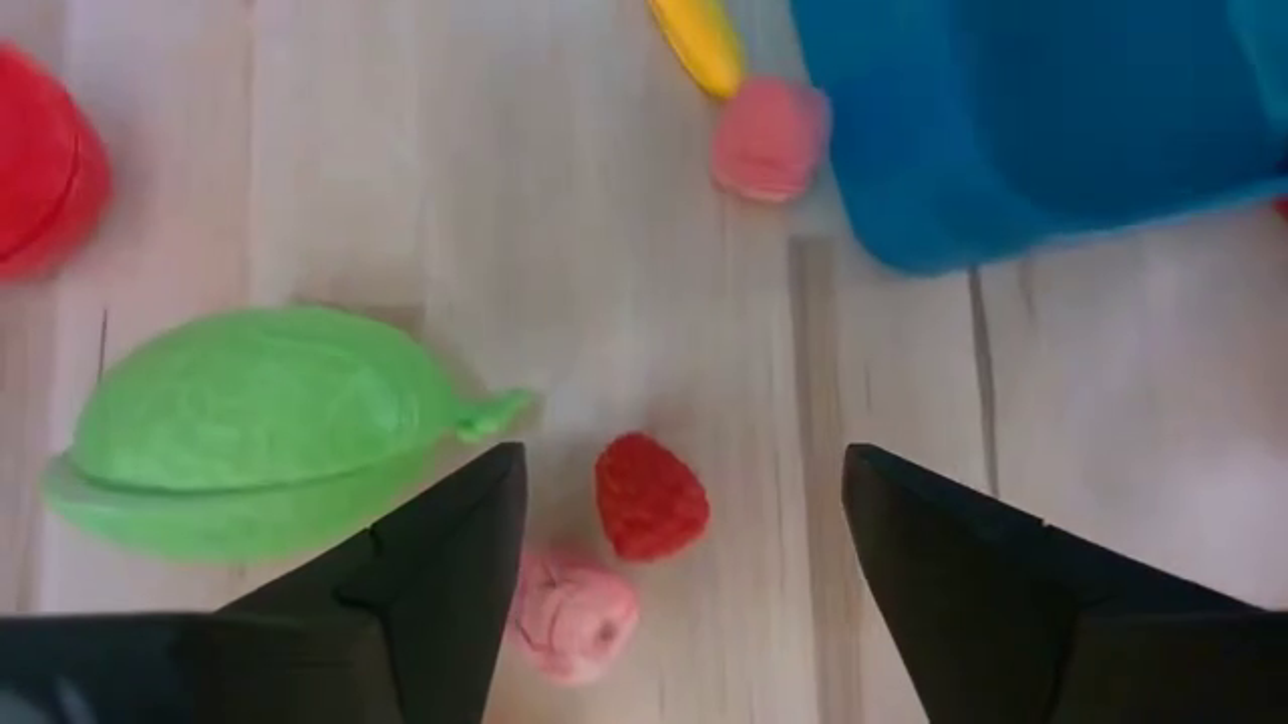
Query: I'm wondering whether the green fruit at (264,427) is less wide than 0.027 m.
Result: No.
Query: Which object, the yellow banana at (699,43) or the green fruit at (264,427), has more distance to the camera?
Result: yellow banana
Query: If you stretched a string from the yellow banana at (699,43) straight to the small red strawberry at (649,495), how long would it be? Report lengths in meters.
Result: 0.105
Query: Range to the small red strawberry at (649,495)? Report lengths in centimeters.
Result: 13.7
